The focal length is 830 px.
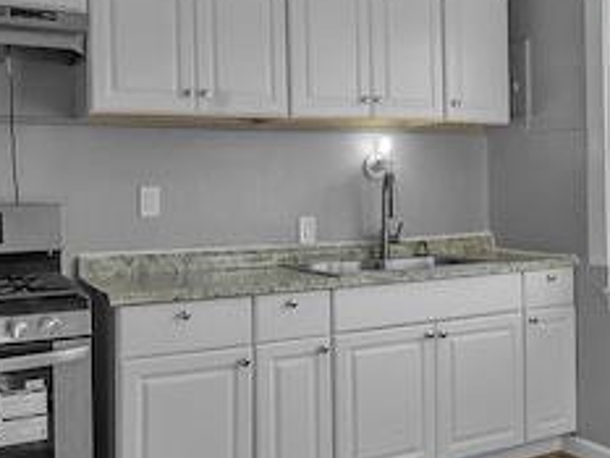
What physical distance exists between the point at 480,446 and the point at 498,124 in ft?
4.79

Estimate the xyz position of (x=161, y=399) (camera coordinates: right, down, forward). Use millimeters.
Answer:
(-468, 563, 2844)

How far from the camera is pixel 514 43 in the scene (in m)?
3.91

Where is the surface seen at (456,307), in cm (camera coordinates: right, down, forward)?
(63, 32, 336)

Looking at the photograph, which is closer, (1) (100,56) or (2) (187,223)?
(1) (100,56)

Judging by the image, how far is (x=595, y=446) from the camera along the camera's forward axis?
355 cm

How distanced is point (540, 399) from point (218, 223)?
158 centimetres

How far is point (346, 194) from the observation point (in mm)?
3819

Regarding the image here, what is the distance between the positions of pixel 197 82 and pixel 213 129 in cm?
43

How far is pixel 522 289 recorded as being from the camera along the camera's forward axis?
138 inches

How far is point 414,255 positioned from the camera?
3.93m

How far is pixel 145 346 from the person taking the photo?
282 cm

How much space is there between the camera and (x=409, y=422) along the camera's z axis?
3267 millimetres

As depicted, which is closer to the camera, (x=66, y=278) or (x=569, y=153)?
(x=66, y=278)

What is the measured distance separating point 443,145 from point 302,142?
31.2 inches

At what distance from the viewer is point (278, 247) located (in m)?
3.65

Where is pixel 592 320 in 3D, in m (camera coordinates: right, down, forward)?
(1.27, 0.40, 3.56)

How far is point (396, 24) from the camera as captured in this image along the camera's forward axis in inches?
139

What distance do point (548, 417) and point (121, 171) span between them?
2089mm

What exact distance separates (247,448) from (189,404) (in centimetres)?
27
